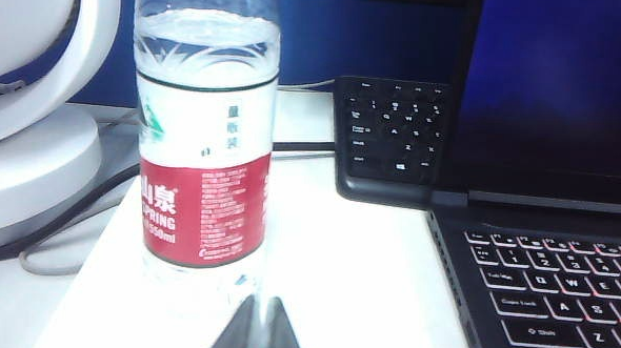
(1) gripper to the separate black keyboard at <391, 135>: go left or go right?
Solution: right
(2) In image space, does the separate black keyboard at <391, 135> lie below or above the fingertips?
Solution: above
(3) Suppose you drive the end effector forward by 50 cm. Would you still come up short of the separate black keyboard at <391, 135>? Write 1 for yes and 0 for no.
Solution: 0
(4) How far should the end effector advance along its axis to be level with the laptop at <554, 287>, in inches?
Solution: 4.8 in
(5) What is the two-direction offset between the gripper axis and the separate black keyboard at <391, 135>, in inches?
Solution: right 2.9 in / down 5.1 in
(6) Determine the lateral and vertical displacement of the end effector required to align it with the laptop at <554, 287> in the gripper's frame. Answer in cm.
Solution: right 14.3 cm / down 13.6 cm
